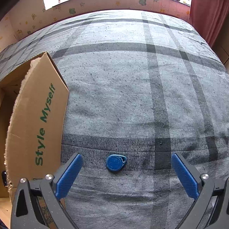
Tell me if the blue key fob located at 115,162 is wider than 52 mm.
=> no
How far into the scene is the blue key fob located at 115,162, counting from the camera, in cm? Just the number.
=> 16.0
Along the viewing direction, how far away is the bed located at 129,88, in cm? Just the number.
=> 21.4
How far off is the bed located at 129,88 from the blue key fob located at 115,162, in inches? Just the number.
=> 5.7
